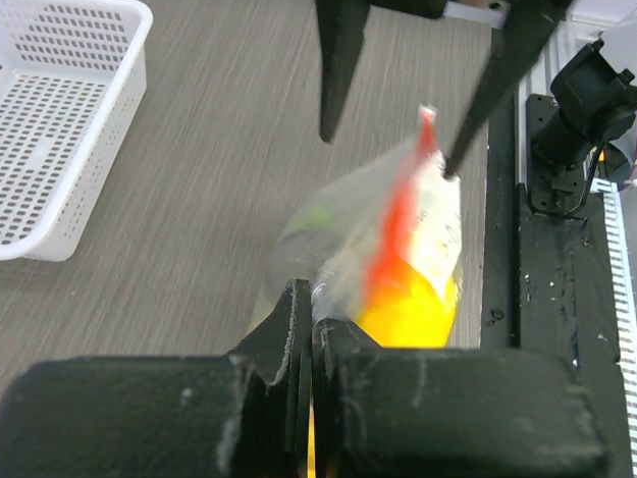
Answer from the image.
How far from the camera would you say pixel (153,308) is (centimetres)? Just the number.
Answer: 42.2
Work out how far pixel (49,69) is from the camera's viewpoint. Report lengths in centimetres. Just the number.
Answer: 55.3
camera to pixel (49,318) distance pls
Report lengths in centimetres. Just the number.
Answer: 41.3
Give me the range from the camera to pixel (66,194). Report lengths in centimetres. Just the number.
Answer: 35.9
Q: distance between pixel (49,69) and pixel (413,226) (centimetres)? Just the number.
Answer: 58.9
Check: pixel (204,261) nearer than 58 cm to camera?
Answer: Yes.
